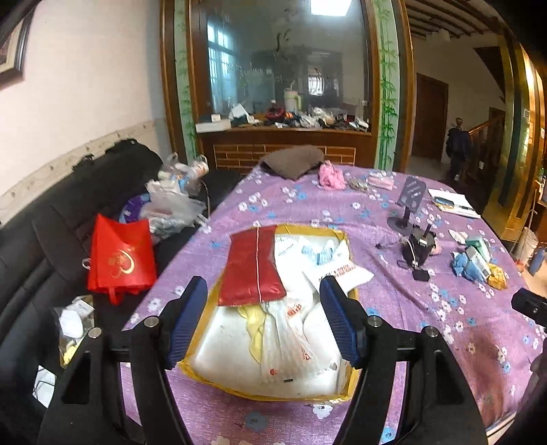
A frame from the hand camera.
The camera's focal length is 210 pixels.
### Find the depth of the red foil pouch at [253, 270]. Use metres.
0.266 metres

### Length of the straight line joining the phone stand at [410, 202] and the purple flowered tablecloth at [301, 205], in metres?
0.278 metres

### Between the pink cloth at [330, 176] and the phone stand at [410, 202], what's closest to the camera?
the phone stand

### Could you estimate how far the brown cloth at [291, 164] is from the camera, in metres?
0.667 metres

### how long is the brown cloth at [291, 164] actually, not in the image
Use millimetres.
233 millimetres

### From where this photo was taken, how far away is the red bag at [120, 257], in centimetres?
62.5 centimetres

